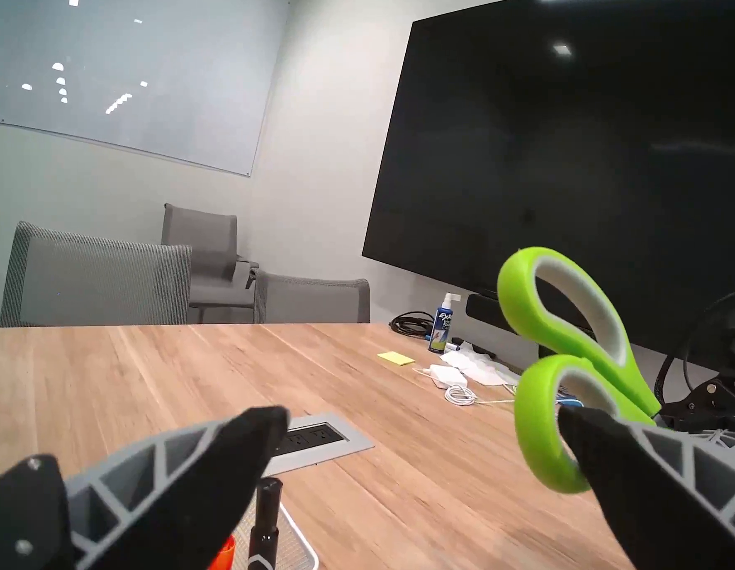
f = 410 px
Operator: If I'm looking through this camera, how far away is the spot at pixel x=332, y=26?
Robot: 221.2 cm.
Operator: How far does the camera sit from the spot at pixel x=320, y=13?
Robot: 232.3 cm.
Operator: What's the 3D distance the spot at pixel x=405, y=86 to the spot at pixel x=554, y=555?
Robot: 156.1 cm.
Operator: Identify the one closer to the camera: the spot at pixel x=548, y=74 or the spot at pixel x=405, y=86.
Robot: The spot at pixel x=548, y=74.
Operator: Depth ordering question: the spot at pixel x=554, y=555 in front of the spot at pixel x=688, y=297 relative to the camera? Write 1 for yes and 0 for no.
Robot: 1
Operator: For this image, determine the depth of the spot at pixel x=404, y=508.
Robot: 47.6 cm.
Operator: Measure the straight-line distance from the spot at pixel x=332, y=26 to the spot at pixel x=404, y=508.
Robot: 246.2 cm.
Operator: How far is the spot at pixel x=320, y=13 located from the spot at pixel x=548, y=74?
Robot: 177.2 cm.
